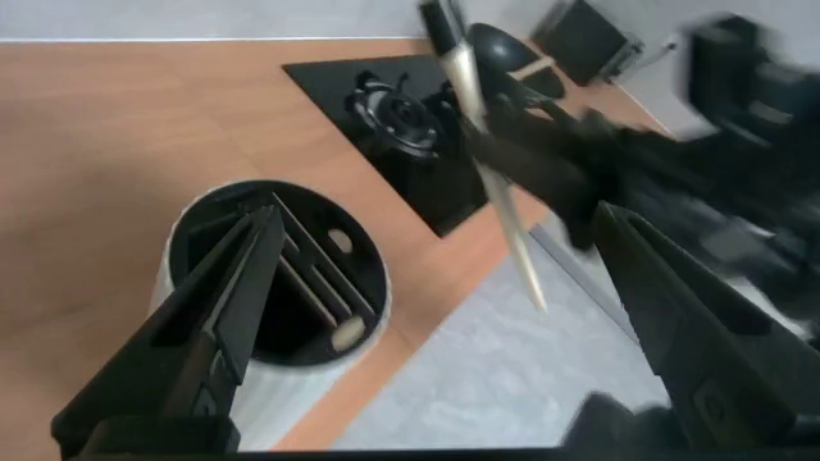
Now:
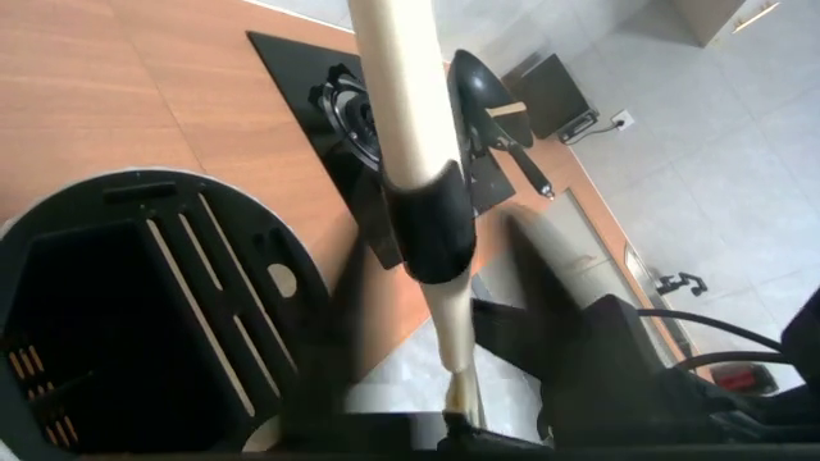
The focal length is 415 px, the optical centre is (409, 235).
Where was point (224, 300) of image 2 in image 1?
[302, 256]
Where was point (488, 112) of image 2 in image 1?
[513, 75]
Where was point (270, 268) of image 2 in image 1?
[330, 233]
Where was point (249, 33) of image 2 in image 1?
[284, 67]
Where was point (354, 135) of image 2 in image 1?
[390, 129]
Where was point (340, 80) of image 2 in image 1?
[368, 84]
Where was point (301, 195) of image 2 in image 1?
[355, 190]
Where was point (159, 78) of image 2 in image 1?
[225, 124]
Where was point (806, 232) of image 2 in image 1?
out of view
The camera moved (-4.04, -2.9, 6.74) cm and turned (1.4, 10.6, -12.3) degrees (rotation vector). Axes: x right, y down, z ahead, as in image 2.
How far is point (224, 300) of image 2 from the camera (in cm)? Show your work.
In image 1: (302, 256)
Lens distortion: small
Corrected for the turn = (302, 256) rotated by (-1.4, -10.6, 12.3) degrees = (212, 234)
Disparity in y = 234 − 300 = -66 px
Pixels from centre = 234 − 235 = -1 px
Depth = (focal length × move down − pixels from centre × move ahead) ÷ disparity = (415 × (-2.9) − (-1) × 6.74) ÷ (-66) = (-1203.5 − (-6.74)) ÷ (-66) = -1196.76 ÷ (-66) = 18.1 cm
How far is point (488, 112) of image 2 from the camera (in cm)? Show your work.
In image 1: (513, 75)
Lens distortion: small
Corrected for the turn = (513, 75) rotated by (-1.4, -10.6, 12.3) degrees = (463, 108)
Disparity in x = 463 − 488 = -25 px
Pixels from centre = 463 − 409 = 54 px
Depth = (focal length × move right − pixels from centre × move ahead) ÷ disparity = (415 × (-4.04) − 54 × 6.74) ÷ (-25) = (-1676.6 − 363.96) ÷ (-25) = -2040.56 ÷ (-25) = 81.6 cm
